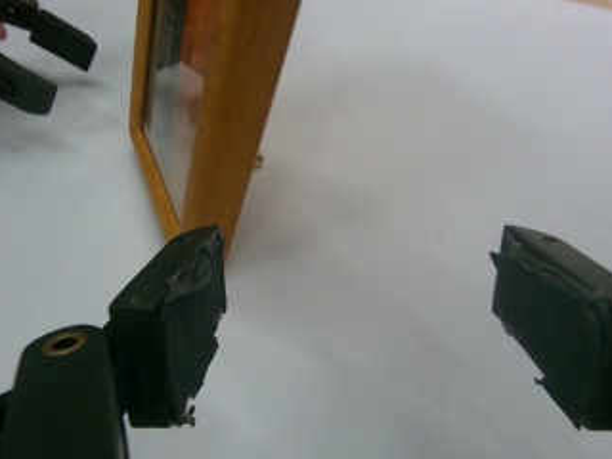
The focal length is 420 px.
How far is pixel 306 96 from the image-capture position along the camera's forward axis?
10.97 inches

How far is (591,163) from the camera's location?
0.22m

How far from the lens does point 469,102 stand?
0.26 meters

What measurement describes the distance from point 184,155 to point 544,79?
24.0 centimetres

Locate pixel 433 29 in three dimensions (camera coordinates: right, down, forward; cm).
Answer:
(10.2, -16.0, 32.7)

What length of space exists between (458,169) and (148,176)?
0.541 ft

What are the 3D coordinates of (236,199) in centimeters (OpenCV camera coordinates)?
(-2.7, -1.2, 16.5)

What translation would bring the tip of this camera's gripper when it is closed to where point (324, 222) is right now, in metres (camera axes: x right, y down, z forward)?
(-0.005, -0.010, 0.094)

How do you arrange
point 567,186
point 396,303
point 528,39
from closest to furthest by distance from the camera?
point 396,303
point 567,186
point 528,39

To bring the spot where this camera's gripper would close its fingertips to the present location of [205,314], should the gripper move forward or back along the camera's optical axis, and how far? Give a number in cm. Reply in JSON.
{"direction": "back", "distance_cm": 2.6}

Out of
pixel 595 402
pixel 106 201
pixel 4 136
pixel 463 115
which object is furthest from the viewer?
pixel 4 136

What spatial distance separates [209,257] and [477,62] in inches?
10.82

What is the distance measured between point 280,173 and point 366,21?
0.19 meters

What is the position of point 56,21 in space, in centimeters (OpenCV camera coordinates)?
(-16.9, -14.1, 28.8)

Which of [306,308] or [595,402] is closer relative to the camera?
[595,402]

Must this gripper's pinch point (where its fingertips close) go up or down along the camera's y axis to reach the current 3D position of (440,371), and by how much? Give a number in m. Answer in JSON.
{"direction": "down", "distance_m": 0.047}

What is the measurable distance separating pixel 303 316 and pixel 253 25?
0.361ft

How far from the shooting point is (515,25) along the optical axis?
1.054ft

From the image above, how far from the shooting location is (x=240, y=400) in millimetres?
155

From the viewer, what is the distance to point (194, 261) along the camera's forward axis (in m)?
0.08

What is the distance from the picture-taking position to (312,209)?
21.2cm

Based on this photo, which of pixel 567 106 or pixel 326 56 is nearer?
pixel 567 106

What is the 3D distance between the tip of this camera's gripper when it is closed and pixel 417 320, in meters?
0.07

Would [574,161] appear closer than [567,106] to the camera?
Yes

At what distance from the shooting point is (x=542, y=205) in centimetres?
20.0

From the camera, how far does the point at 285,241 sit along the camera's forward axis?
20.0cm

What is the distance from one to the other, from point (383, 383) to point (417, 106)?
0.584ft
